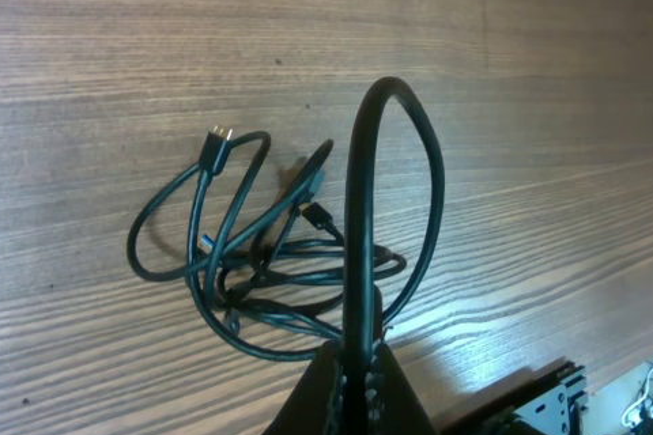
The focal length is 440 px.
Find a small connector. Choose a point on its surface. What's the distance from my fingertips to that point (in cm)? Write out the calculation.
Where the fingertips would meet: pixel (354, 365), depth ≈ 9.5 cm
Small connector: pixel (216, 146), depth ≈ 32.5 cm
Ahead = object depth − fingertip depth = 32.5 − 9.5 = 23.0 cm
Right of the fingertips ≈ -10.4 cm
Down from the fingertips ≈ -8.0 cm
Total distance = √(ahead² + right² + down²) = √(23.0² + (-10.4)² + (-8.0)²) = 26.5 cm
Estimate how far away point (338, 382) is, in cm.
7.7
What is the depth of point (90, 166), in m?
0.292
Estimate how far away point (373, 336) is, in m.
0.094
